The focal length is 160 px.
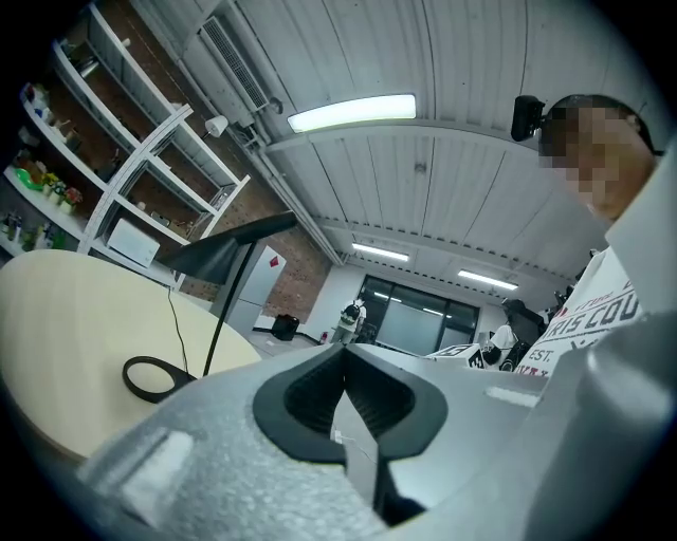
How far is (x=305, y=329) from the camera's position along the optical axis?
176.42 inches

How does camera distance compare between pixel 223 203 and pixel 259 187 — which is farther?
pixel 259 187

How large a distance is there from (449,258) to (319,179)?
9.147 feet

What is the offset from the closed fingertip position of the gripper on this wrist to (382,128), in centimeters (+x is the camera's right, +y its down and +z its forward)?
(38.3, -131.4, 103.8)

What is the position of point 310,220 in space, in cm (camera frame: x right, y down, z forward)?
(-54.5, -89.2, 293.7)

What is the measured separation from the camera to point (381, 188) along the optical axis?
2.05 meters

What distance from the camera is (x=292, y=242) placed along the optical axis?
3274 mm

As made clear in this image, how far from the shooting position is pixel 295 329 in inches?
133.80

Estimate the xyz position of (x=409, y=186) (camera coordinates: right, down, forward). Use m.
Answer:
(0.898, -1.027, 1.805)

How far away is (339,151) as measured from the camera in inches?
69.32

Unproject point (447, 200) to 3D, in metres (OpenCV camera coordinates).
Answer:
(1.361, -0.840, 1.687)

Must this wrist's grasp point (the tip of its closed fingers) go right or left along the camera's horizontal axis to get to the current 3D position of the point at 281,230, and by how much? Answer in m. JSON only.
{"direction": "left", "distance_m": 0.136}

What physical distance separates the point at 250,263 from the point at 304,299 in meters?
2.34

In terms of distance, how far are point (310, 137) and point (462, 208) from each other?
6.699ft

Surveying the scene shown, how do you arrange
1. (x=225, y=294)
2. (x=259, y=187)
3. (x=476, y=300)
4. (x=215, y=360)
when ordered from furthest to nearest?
(x=476, y=300) > (x=259, y=187) > (x=225, y=294) > (x=215, y=360)

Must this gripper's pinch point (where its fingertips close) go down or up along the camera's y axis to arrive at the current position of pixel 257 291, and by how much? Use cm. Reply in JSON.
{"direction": "down", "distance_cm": 29.2}

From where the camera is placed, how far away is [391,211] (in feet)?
7.79

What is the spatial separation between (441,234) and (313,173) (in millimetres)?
2252

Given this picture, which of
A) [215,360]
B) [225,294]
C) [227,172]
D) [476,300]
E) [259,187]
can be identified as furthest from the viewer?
[476,300]

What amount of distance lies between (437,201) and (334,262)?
342.9 cm

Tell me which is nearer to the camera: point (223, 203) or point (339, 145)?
point (223, 203)

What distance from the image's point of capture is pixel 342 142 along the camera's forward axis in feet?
5.29

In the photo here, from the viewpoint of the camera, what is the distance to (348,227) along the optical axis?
10.344 feet

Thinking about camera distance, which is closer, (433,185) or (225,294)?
(433,185)

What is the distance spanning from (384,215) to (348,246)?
182.5 cm

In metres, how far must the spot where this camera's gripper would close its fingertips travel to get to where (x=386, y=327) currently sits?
4.44

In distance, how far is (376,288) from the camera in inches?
180.17
